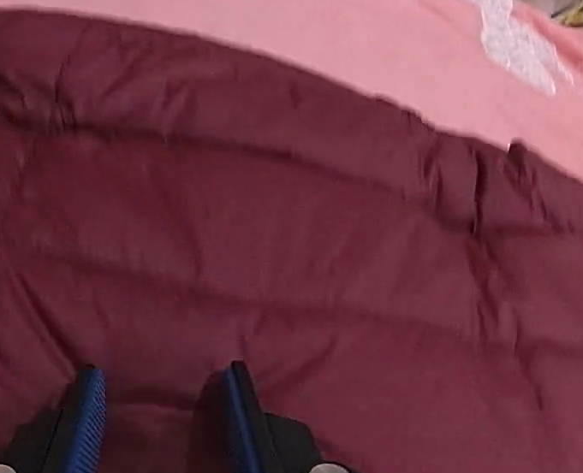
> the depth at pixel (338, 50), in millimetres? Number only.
393
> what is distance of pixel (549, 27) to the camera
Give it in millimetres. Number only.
710
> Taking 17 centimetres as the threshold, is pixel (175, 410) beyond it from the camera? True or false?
False
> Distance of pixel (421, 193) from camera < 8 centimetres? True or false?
False
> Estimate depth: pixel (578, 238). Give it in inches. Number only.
8.5
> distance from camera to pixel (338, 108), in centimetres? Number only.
20.8
